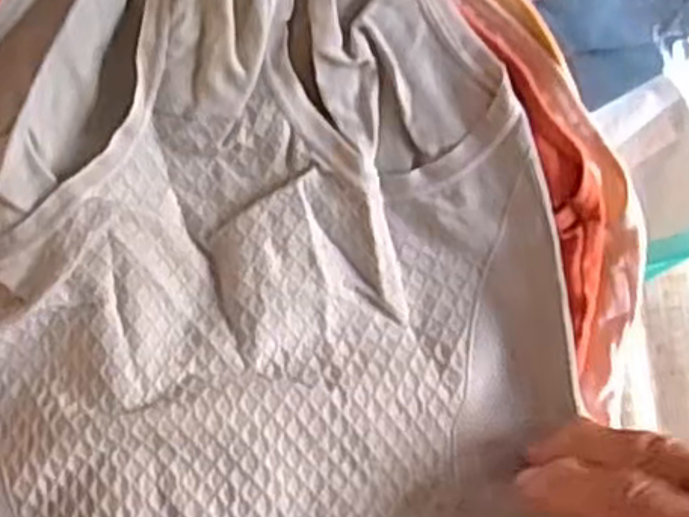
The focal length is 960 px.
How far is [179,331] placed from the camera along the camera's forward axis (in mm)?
375

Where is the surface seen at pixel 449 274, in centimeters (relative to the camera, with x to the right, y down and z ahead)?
(4.2, 0.6, 40.6)

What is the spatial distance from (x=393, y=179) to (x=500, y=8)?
79mm

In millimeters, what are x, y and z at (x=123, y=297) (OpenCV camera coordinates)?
(-85, 15, 364)

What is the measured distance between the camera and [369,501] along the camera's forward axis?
0.381m

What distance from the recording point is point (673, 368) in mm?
462

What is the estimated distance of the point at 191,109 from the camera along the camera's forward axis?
1.204 ft

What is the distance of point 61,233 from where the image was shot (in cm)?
35.8

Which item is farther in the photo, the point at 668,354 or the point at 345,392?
the point at 668,354

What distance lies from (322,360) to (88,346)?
0.300 ft

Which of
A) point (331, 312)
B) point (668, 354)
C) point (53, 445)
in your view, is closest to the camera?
point (53, 445)

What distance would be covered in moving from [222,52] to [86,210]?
80 millimetres

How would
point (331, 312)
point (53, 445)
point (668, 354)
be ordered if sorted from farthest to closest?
point (668, 354) > point (331, 312) > point (53, 445)

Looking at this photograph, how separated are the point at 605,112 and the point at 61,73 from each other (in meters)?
0.227

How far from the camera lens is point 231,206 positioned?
38.5 cm

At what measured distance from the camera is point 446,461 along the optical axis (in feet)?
1.298

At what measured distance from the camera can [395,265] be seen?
40.0 cm

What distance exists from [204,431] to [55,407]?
0.192 feet

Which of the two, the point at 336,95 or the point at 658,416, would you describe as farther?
the point at 658,416

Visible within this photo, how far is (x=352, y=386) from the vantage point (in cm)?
37.9

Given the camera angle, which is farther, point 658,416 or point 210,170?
point 658,416

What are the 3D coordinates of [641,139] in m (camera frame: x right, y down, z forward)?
(0.131, -0.054, 0.450)

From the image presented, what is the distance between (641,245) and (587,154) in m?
0.045
